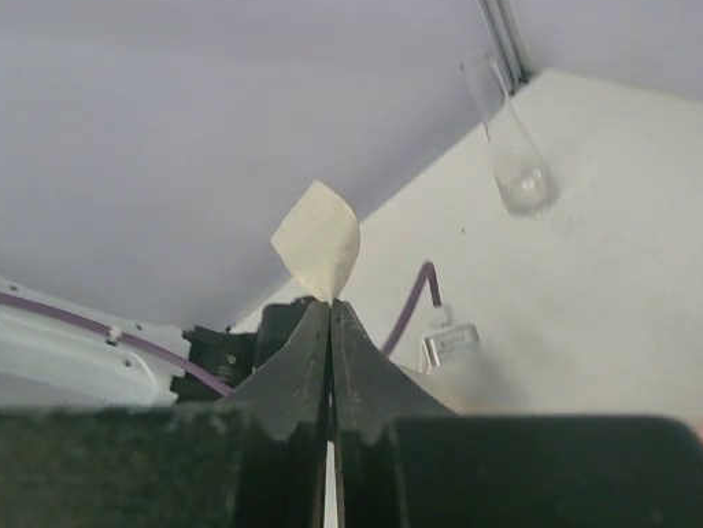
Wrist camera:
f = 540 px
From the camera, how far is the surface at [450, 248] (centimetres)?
70.4
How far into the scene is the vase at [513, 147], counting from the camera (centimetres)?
63.4
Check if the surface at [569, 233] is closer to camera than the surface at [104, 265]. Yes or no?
Yes.
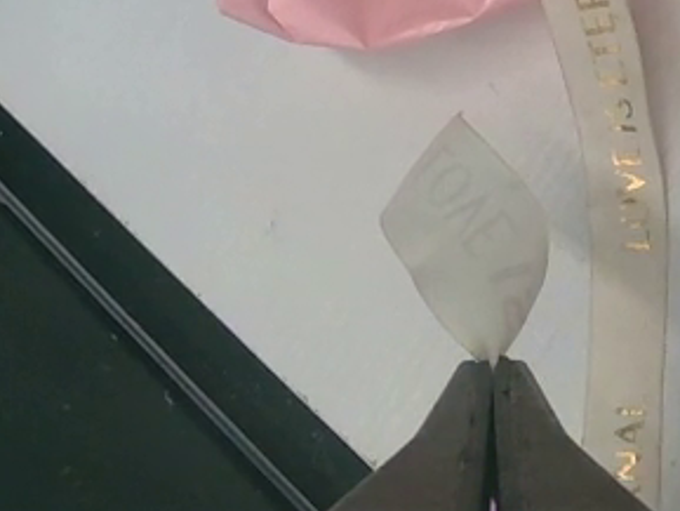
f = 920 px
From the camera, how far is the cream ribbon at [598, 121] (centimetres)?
29.2
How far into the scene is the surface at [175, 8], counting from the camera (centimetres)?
39.7
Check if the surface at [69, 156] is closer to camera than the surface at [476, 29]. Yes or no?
No.
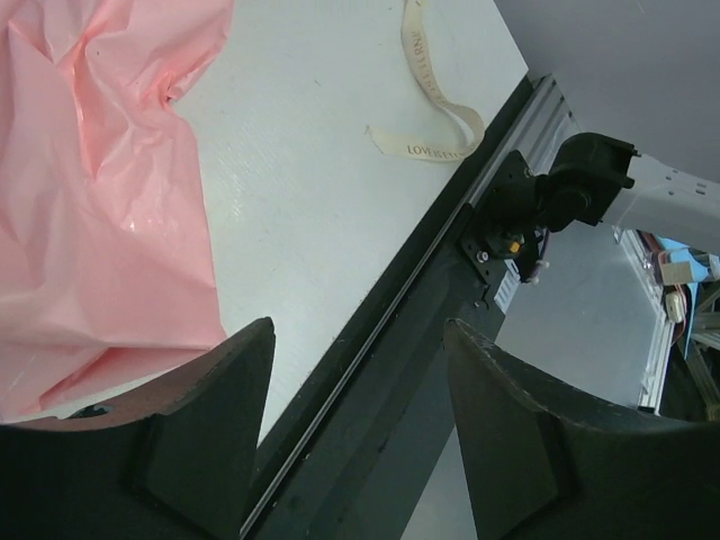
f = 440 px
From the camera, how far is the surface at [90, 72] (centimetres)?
22.5
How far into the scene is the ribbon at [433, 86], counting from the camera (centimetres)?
49.7
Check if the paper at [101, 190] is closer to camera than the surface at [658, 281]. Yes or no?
Yes.
